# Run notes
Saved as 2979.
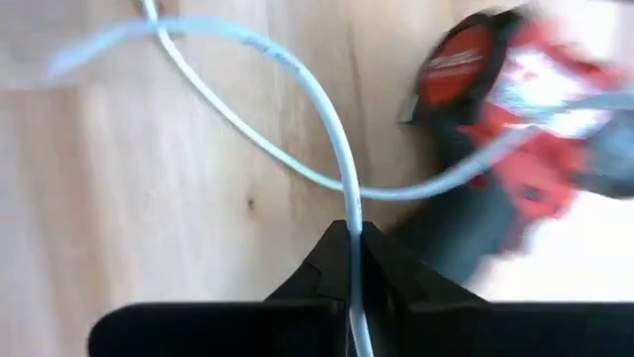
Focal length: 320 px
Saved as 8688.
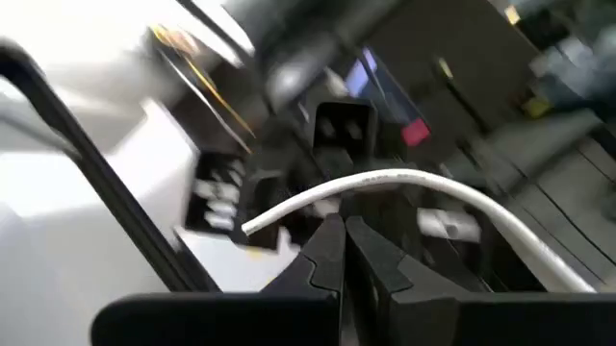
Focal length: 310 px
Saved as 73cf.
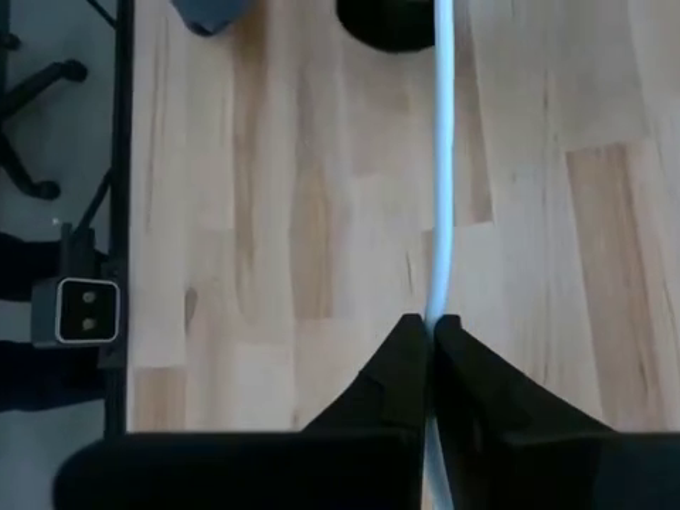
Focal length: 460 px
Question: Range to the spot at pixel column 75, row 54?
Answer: about 62.4 inches

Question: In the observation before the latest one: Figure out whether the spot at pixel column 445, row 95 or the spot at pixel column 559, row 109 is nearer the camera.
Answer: the spot at pixel column 445, row 95

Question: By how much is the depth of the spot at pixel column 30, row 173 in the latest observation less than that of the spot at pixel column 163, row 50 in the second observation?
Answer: 46.9 inches

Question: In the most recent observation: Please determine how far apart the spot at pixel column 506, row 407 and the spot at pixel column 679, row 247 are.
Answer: about 8.6 inches

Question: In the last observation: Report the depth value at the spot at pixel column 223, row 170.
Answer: about 13.5 inches

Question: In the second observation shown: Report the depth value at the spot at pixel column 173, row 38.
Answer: about 106.5 inches

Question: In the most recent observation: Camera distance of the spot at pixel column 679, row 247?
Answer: about 8.6 inches

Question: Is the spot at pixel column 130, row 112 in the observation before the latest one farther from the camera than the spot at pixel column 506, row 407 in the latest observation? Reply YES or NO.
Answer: YES

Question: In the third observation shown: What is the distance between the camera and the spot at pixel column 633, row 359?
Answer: about 8.7 inches

